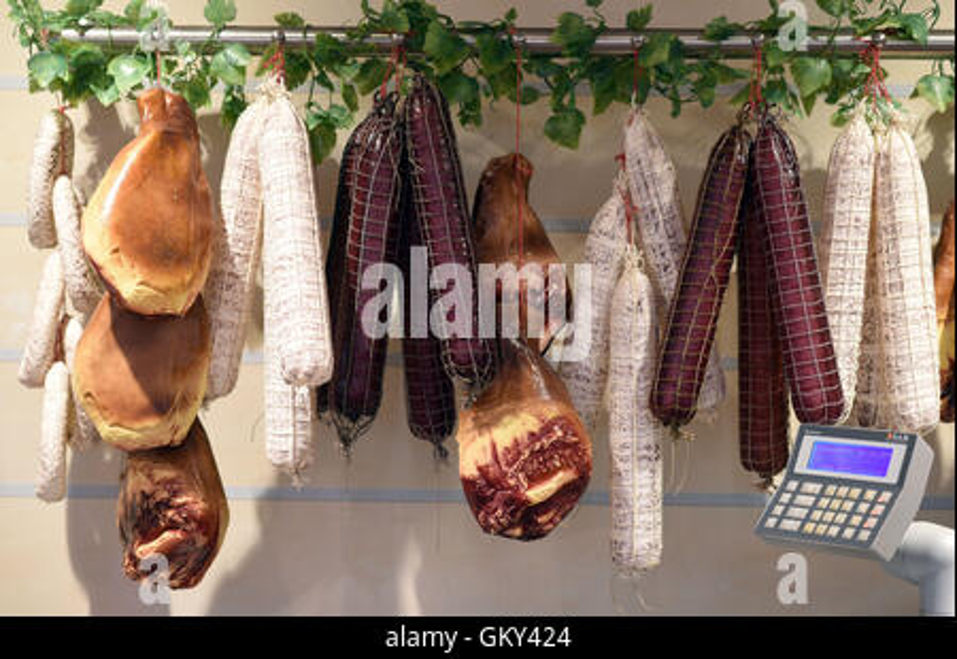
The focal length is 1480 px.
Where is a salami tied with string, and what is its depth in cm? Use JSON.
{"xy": [445, 228], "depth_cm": 213.4}
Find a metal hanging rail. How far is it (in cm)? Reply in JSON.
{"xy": [528, 39], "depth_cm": 228.2}
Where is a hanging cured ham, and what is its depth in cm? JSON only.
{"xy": [154, 213], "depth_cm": 206.9}
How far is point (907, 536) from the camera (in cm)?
165.6
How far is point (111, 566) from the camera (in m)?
2.577
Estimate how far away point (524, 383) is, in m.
2.185
